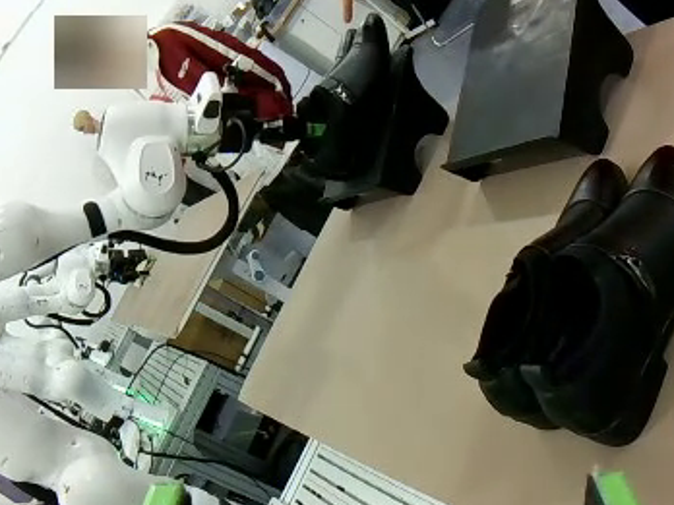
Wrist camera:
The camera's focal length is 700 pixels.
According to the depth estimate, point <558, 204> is 730 mm from the camera.
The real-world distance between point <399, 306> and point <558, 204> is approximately 270 mm.
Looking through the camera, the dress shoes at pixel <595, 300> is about 476 mm away.
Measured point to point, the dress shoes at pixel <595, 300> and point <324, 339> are 625 mm apart.
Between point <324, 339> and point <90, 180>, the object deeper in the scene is point <90, 180>.
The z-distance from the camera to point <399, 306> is 911 mm.
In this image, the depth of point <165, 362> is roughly 2458 mm.
